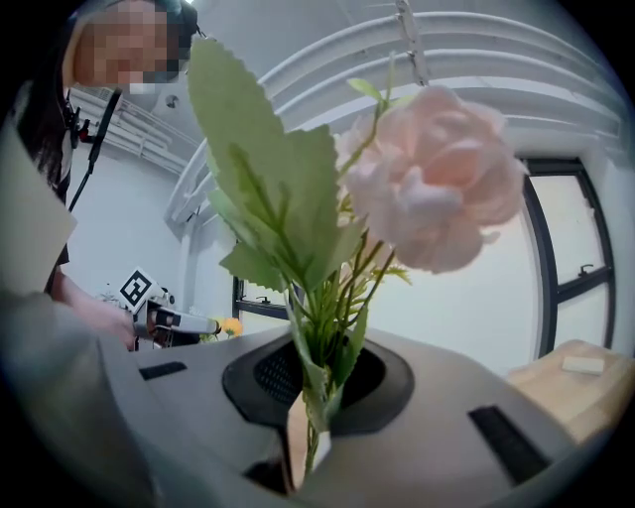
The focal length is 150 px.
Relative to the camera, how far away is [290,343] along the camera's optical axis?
7.9 centimetres

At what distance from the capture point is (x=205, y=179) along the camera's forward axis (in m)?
1.036

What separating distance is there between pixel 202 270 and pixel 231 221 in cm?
191.3

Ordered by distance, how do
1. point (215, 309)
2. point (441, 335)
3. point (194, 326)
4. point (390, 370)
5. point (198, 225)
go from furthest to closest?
point (198, 225)
point (215, 309)
point (441, 335)
point (194, 326)
point (390, 370)

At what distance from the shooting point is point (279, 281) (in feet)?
0.278

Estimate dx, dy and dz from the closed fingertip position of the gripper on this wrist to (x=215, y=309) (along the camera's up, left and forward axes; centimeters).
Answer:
(-51.2, 100.6, 113.7)

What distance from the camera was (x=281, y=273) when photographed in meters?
0.083

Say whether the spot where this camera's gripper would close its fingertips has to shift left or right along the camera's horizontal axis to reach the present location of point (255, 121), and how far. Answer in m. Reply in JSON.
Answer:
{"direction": "left", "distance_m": 0.021}

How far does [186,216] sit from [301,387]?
7.499 ft

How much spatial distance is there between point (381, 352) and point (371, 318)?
0.879 meters

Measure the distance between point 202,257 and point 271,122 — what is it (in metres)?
2.007

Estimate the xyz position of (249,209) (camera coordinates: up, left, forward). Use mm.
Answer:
(21, 35, 69)

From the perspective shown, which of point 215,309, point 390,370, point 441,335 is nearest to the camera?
point 390,370

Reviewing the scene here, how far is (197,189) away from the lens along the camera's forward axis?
1.156 meters

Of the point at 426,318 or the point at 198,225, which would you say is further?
the point at 198,225

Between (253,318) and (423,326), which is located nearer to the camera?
(423,326)

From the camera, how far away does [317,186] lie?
0.066 metres

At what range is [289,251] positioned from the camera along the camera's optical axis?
3.04 inches

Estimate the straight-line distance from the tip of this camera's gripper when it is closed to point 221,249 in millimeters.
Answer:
1664

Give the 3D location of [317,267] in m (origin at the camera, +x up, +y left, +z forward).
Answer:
(-0.009, 0.001, 0.080)

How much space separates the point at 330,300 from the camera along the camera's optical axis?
0.087 m

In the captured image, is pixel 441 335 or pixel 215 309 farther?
pixel 215 309

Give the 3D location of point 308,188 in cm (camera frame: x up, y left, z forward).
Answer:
(2.9, 0.5, 6.6)

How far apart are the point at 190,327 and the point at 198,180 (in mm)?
1596

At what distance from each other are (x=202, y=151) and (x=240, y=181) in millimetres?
1212

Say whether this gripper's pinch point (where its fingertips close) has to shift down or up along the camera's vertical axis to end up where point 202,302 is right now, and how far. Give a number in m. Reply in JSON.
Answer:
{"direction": "down", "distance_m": 0.507}

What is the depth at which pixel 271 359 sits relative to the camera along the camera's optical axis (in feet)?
0.216
